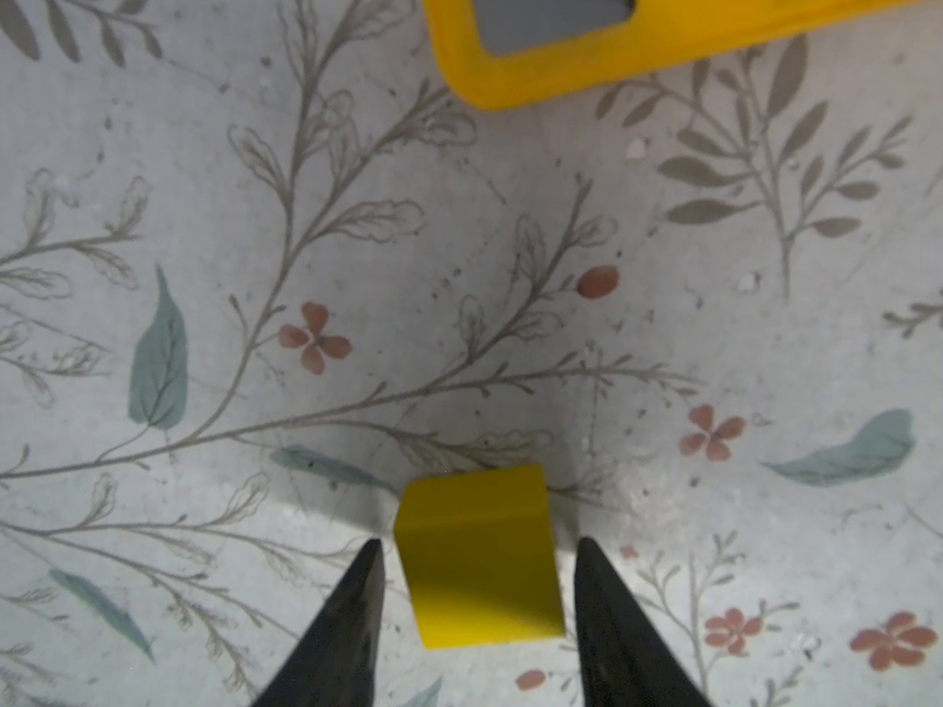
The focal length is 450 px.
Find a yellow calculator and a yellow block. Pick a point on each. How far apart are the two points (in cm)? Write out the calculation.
Yellow calculator: pixel (562, 3), depth ≈ 5.9 cm
Yellow block: pixel (474, 521), depth ≈ 8.5 cm
Offset across the image ≈ 7.7 cm
Depth offset = 8.5 - 5.9 = 2.6 cm
Total distance = sqrt(offset across the image^2 + depth offset^2) = sqrt(7.7^2 + 2.6^2) = 8.1 cm
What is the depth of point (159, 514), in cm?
10.8
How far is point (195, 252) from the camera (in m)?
0.089
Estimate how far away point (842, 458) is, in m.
0.091
